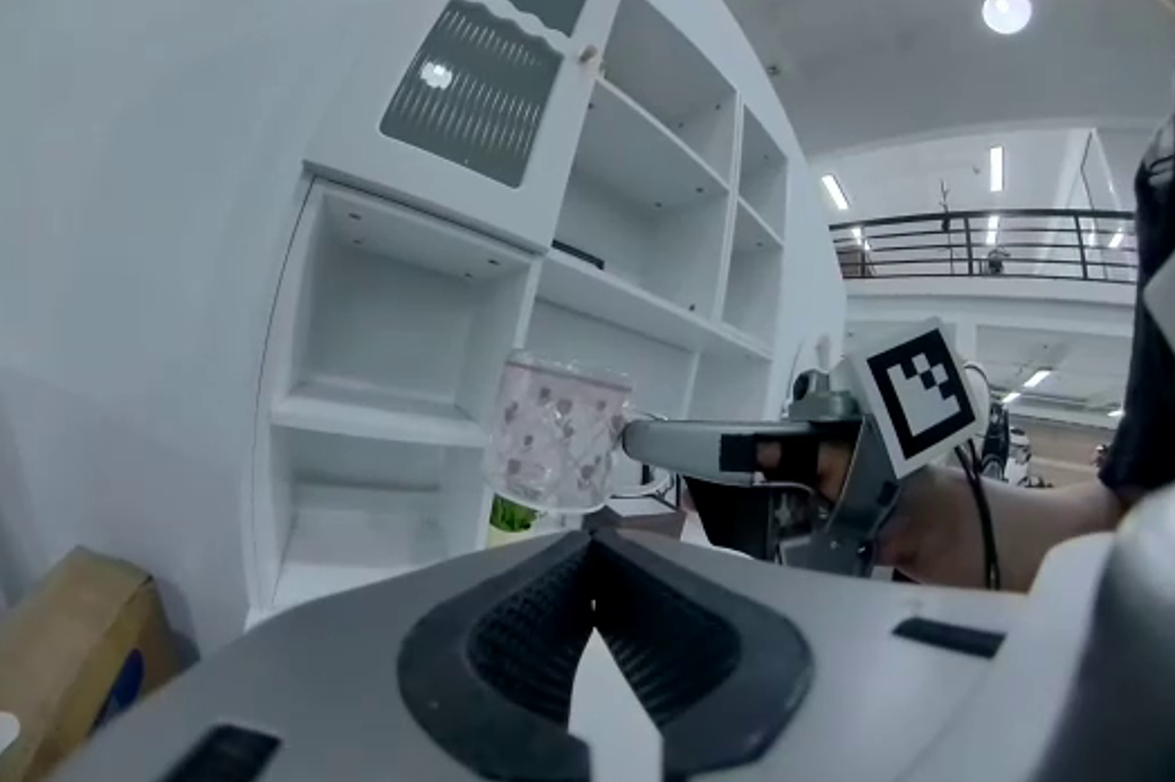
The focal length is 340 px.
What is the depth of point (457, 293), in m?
0.596
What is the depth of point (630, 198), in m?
0.797
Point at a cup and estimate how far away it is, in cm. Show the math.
Pixel: (560, 437)
Opposite edges: (493, 429), (611, 456)
Apparent span = sqrt((611 - 493)^2 + (456 - 429)^2) = 121 px
Real span: about 7.1 cm
Distance = focal length * real span / apparent span = 340 * 7.1 / 121 = 20.0 cm
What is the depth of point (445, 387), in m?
0.597
